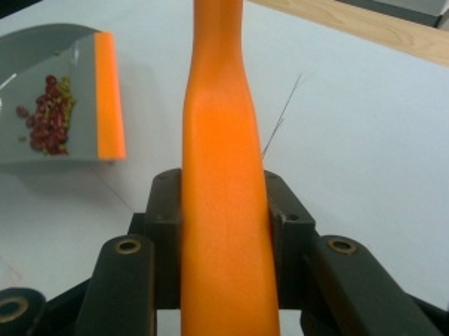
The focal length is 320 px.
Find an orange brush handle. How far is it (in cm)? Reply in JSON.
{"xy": [228, 302], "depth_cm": 7.3}
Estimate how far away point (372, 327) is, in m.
0.049
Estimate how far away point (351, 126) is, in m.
0.264
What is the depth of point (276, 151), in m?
0.256
